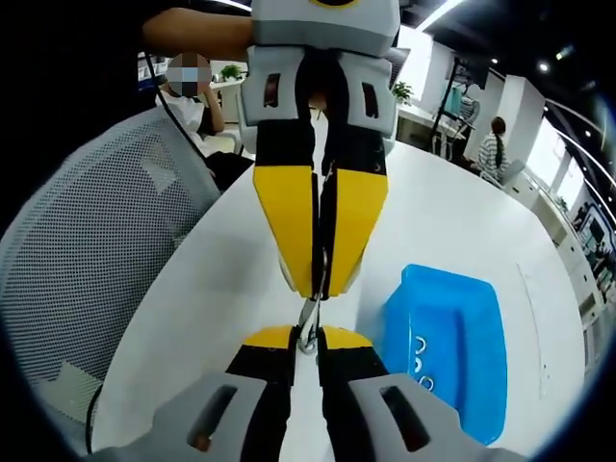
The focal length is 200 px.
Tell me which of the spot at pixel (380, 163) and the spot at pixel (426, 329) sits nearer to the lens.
spot at pixel (380, 163)

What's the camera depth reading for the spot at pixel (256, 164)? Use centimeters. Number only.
6.7

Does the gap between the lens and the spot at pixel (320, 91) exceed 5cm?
yes

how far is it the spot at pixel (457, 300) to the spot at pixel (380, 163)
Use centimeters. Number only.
19.1

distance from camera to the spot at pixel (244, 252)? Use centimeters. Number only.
21.0

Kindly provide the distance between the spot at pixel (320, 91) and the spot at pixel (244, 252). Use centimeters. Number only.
17.0

